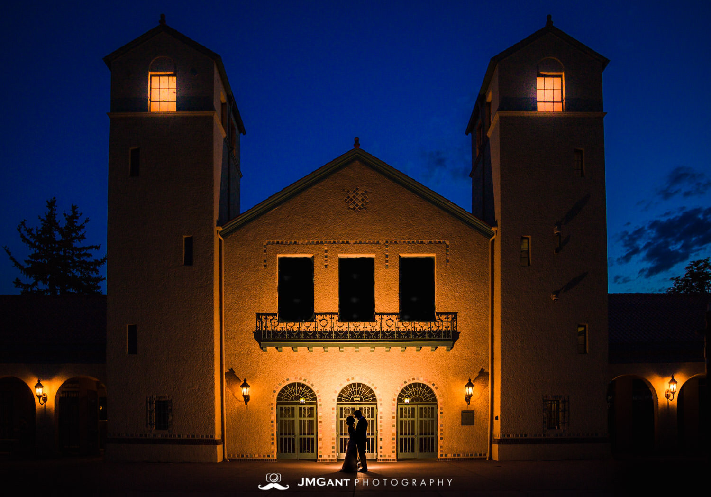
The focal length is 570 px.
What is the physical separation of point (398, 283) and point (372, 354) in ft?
8.06

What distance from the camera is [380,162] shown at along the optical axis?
62.8ft

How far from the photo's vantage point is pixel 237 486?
14109 millimetres

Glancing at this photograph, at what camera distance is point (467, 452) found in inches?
721

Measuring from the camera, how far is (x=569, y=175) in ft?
61.3

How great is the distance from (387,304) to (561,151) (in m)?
7.55

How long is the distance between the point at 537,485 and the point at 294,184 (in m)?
11.4

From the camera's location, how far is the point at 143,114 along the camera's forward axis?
1878cm

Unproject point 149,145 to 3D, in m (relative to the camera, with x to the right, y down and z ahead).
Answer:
(-6.78, -3.40, 18.83)

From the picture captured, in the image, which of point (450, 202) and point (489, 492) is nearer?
point (489, 492)

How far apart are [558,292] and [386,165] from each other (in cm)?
694

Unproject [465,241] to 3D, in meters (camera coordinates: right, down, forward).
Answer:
(3.67, -0.24, 19.02)

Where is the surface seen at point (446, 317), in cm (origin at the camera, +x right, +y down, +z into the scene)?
(297, 223, 1861)

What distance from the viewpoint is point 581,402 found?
17984 mm

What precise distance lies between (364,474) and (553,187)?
1069 centimetres

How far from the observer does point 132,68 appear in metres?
19.0

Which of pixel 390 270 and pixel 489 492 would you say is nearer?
pixel 489 492

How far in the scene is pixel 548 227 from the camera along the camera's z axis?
18531 mm

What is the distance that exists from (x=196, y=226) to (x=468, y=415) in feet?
35.1

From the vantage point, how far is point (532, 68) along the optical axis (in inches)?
742

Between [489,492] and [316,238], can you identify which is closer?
[489,492]
